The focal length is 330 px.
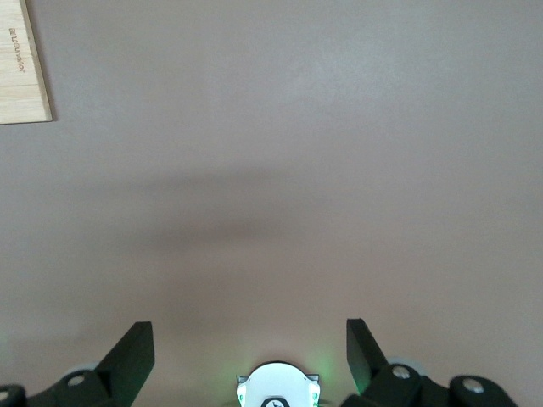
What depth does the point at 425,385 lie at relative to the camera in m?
0.101

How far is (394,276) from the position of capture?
2.219 feet

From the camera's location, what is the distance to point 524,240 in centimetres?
64.6

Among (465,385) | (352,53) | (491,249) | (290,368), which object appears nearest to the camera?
(465,385)

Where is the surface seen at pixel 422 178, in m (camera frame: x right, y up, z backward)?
(0.282, 0.050, -0.621)

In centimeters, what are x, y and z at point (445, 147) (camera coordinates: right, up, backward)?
(31.7, 10.7, -60.4)

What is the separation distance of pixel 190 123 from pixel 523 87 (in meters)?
0.597

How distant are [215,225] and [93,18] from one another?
424 millimetres

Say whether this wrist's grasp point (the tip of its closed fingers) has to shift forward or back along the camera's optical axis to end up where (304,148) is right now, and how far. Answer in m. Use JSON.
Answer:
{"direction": "forward", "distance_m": 0.450}

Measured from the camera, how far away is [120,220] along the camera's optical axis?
0.663 meters

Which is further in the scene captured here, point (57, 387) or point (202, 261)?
point (202, 261)

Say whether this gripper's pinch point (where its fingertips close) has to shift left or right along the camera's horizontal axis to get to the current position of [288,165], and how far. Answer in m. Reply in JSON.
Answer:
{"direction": "right", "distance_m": 0.038}

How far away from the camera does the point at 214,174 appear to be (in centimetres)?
63.1

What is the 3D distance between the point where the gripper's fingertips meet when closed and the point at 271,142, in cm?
48.2

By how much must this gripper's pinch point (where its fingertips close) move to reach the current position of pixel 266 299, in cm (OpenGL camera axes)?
(-0.4, -14.3, -53.6)

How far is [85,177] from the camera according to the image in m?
0.641

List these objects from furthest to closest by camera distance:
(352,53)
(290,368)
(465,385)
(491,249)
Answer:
(290,368) → (491,249) → (352,53) → (465,385)

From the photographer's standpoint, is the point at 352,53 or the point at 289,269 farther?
the point at 289,269

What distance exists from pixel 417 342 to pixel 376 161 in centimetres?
41.5

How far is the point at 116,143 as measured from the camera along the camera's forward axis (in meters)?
0.621

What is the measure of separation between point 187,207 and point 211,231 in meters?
0.069

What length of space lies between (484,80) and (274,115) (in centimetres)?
37.5

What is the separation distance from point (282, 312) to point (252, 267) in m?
0.123

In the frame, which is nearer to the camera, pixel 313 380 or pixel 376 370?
pixel 376 370

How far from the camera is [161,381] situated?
76.7 centimetres

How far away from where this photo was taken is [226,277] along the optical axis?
2.260 feet

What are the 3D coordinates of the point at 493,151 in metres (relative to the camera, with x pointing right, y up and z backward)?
(0.408, 0.099, -0.603)
